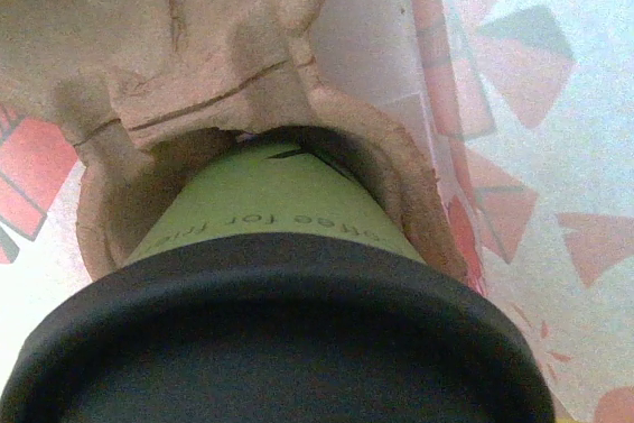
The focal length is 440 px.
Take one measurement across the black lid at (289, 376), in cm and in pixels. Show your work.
Real size ≈ 8.4 cm
Edge pixels: (10, 376), (542, 376)
Size in pixels = 542 − 10 = 532 px
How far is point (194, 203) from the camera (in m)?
0.096
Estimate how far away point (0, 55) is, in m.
0.133
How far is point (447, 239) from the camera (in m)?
0.134
